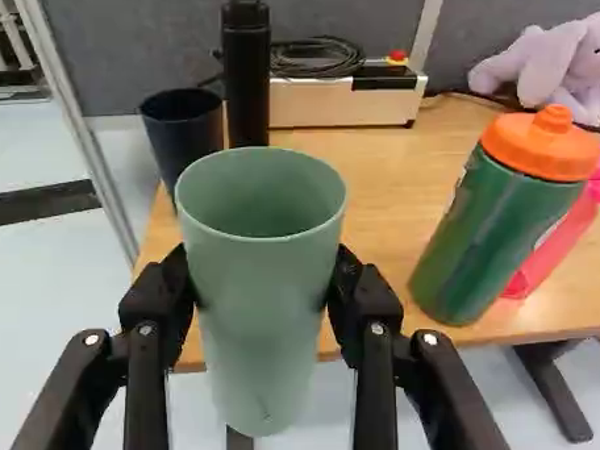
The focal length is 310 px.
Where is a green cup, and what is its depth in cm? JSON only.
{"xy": [261, 209], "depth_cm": 19.1}
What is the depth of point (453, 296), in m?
0.29
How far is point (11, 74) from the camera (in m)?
2.51
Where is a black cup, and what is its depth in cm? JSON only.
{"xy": [191, 134], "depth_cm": 32.4}
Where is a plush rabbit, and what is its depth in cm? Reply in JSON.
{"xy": [574, 62], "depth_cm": 56.6}
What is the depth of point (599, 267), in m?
0.37
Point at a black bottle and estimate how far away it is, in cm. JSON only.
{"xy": [246, 32], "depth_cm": 43.0}
